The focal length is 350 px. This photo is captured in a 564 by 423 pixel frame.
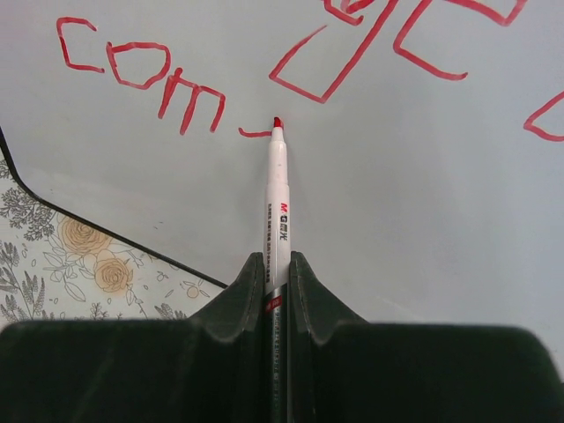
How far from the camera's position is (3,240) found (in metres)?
0.27

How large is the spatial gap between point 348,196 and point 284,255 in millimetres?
63

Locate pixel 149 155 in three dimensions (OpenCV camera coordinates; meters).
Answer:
(-0.076, -0.034, 0.196)

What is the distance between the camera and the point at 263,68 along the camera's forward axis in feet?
0.46

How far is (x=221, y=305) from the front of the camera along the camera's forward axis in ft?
0.27

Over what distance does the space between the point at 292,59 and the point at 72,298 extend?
0.25 metres

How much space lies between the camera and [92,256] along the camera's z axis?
10.69 inches

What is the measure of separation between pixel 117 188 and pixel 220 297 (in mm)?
169

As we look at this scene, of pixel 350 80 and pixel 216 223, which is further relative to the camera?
pixel 216 223

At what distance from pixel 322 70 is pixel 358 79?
14 mm

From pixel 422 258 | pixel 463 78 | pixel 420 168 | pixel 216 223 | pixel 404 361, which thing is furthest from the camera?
pixel 216 223

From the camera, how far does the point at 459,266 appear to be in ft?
0.59

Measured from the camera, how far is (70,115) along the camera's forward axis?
194 millimetres

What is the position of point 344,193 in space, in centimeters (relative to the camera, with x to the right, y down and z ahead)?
(3.1, -1.1, 17.2)

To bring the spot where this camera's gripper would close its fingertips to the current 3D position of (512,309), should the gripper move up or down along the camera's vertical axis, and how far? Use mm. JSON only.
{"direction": "down", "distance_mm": 34}

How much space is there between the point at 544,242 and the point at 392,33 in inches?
4.62

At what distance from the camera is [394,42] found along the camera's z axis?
0.12 meters

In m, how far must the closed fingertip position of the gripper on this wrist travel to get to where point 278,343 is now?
0.06

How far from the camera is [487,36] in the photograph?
0.11 m

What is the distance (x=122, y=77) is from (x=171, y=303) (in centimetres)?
17.5

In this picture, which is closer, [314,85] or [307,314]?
[307,314]

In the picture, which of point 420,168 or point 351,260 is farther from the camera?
point 351,260

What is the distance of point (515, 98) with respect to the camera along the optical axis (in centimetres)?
11.9

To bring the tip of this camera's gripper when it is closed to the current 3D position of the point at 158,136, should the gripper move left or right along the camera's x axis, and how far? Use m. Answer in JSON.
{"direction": "left", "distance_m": 0.065}

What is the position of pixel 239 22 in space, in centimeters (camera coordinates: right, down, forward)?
(-1.6, -7.3, 13.0)

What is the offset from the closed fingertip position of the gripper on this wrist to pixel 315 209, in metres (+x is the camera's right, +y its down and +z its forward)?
(0.019, -0.022, 0.034)

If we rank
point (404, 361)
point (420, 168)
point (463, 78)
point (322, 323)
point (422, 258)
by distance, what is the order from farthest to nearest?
1. point (422, 258)
2. point (420, 168)
3. point (463, 78)
4. point (322, 323)
5. point (404, 361)
